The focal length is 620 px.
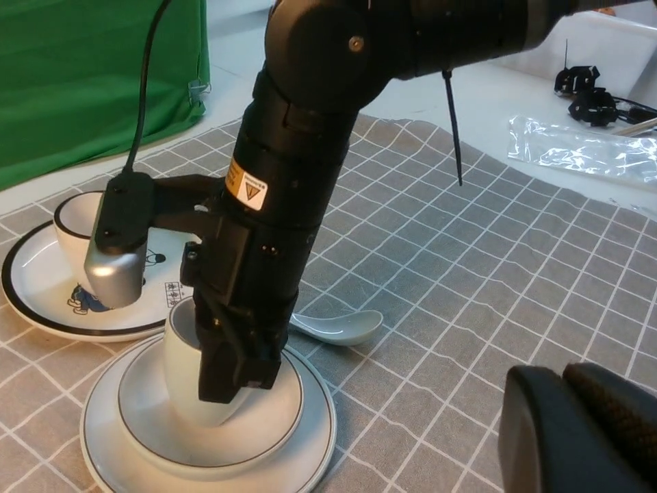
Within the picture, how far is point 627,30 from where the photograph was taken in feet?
3.846

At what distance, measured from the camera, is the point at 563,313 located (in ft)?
2.120

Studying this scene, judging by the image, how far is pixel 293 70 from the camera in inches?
11.00

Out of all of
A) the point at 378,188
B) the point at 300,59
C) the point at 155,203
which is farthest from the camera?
the point at 378,188

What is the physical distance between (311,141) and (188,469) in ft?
0.709

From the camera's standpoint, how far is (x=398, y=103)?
106.4 cm

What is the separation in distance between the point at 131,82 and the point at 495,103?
66.0cm

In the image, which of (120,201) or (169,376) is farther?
(169,376)

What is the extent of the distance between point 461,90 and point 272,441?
35.15 inches

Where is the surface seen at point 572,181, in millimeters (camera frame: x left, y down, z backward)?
(-352, -93, -905)

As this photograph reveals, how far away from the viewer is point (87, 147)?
743 mm

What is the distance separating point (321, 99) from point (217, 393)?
0.193 meters

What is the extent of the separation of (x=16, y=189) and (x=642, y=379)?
2.181ft

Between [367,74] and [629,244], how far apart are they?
614 mm

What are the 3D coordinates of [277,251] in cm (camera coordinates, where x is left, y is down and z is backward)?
(2.7, 0.3, -33.1)

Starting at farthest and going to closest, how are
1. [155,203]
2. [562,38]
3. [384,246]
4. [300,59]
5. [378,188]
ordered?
[562,38], [378,188], [384,246], [155,203], [300,59]

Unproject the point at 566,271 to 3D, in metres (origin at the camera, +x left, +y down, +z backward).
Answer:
(-0.270, 0.028, -0.710)

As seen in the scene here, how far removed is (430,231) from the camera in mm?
739

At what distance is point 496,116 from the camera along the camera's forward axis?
1081 mm

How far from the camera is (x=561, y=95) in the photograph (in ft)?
4.020

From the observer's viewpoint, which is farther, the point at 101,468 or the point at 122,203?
the point at 101,468

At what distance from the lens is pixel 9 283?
1.703 feet
